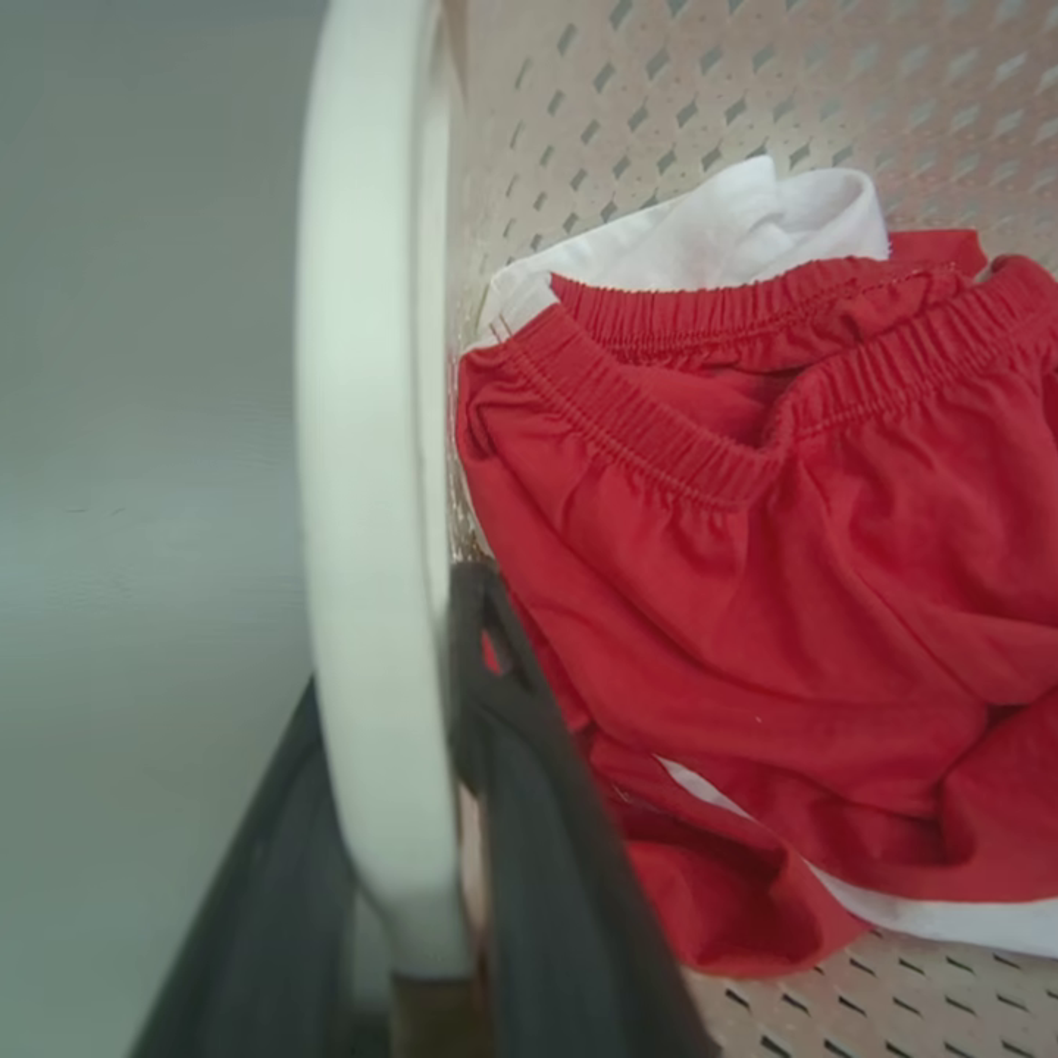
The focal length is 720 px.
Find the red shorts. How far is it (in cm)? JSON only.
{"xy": [876, 559], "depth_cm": 14.9}
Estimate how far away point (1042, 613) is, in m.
0.148
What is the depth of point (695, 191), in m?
0.172
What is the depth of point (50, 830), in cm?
36.0
